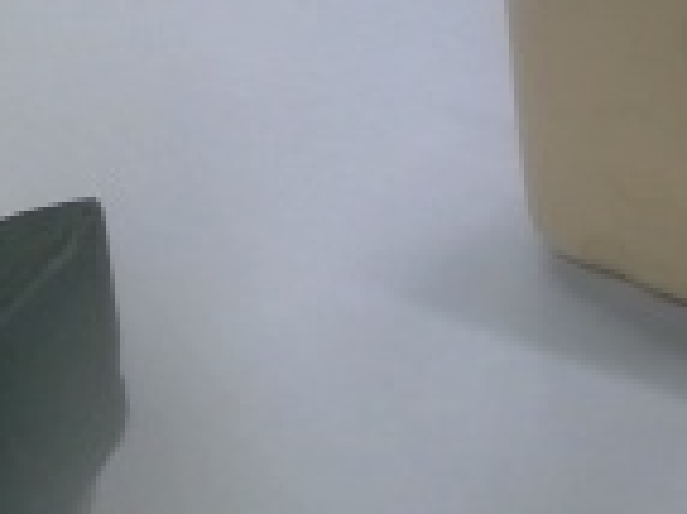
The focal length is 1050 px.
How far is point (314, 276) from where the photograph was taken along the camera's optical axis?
0.927 feet

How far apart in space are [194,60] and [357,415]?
19.0 cm

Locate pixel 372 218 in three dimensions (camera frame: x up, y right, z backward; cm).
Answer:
(1.1, 0.9, -29.8)

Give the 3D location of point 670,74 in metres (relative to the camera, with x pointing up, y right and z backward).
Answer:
(0.037, 0.066, -0.202)

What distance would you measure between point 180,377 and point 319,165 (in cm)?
8.8

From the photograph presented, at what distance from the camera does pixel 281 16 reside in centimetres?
40.7

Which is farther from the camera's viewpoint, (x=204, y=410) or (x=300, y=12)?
(x=300, y=12)

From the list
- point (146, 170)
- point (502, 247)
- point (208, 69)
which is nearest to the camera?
point (502, 247)

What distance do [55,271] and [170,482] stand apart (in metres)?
0.162

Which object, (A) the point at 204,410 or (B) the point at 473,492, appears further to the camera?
(A) the point at 204,410

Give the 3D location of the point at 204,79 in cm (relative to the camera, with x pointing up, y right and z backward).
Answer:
(6.3, -4.7, -37.7)

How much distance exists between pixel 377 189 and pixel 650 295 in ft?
0.298

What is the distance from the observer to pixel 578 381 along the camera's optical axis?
0.236m

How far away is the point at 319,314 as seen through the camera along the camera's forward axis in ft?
0.890

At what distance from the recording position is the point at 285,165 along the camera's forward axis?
1.072ft

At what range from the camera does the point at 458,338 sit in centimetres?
25.4

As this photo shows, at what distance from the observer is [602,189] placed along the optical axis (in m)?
0.236

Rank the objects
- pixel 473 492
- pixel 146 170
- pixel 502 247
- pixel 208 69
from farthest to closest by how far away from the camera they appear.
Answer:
pixel 208 69, pixel 146 170, pixel 502 247, pixel 473 492

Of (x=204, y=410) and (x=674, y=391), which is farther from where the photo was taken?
(x=204, y=410)

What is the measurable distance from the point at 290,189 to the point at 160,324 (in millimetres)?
60

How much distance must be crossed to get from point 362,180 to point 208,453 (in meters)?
0.103

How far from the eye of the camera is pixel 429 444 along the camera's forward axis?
0.231 metres

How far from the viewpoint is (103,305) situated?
89 mm
